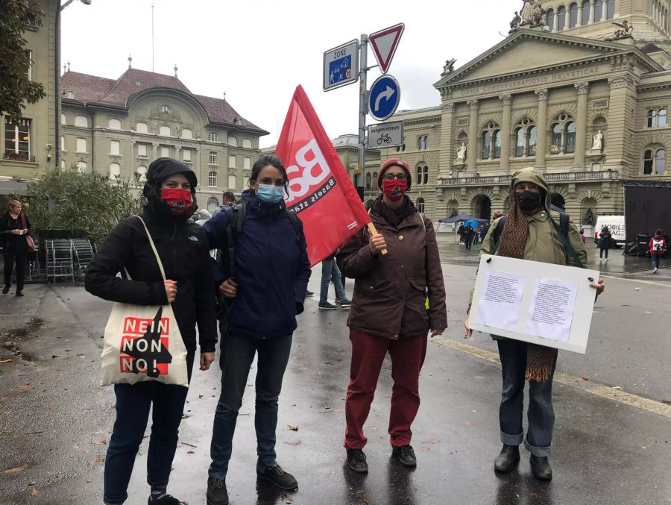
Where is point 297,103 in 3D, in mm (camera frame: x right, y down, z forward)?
(-298, -1158, 4141)

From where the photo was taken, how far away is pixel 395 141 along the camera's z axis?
8.62 metres

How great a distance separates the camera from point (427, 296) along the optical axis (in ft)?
13.1

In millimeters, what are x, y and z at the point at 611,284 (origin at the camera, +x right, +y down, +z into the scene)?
(8077, 937, 15594)

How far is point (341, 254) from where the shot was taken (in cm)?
399

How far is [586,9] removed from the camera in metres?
71.6

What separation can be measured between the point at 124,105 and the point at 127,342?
236ft

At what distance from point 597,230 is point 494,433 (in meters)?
38.9

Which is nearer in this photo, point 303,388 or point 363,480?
point 363,480

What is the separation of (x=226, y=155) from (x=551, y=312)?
74936 mm

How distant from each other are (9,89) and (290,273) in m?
10.0

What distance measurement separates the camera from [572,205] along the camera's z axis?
53.8 meters

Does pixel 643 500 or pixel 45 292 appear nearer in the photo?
pixel 643 500

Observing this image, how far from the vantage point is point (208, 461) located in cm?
386

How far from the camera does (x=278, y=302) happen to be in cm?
336

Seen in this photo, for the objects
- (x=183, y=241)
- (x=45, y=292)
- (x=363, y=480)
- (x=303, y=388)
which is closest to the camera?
(x=183, y=241)

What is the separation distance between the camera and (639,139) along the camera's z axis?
5450cm

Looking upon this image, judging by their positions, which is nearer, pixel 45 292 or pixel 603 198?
pixel 45 292

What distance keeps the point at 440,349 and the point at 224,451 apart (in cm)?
437

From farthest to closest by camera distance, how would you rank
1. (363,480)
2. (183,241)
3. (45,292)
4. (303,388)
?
1. (45,292)
2. (303,388)
3. (363,480)
4. (183,241)

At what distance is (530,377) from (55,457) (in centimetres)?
341

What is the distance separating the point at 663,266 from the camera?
2289cm

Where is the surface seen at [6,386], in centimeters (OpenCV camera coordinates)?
(-335, 136, 543)
